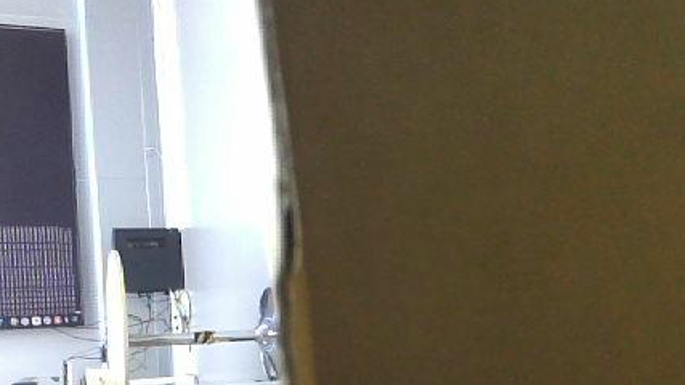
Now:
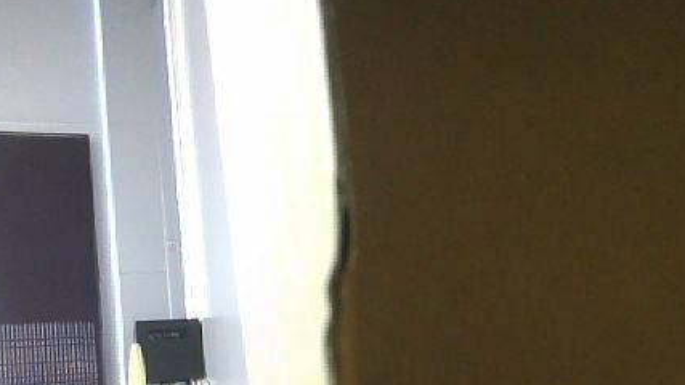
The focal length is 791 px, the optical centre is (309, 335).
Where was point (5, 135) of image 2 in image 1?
out of view
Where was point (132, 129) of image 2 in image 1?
[111, 24]
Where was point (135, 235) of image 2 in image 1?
[114, 138]
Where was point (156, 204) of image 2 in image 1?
[136, 107]
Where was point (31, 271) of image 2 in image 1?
[5, 173]
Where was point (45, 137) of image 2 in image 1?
[19, 29]
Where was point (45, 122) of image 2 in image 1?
[19, 13]
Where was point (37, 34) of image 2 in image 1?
out of view
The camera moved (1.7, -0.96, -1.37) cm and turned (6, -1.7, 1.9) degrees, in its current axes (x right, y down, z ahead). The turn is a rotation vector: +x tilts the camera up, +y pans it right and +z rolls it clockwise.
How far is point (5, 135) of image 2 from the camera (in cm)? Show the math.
In image 1: out of view, so can't triangulate
Depth ≈ 382.0 cm
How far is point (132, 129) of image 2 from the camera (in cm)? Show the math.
In image 1: (111, 24)
Lens distortion: small
With the camera's turn undone = (111, 24) rotated by (-6, 1.7, -1.9) degrees = (134, 124)
Disparity in y = 124 - 129 = -5 px, too small to triangulate
Depth ≈ 399.7 cm
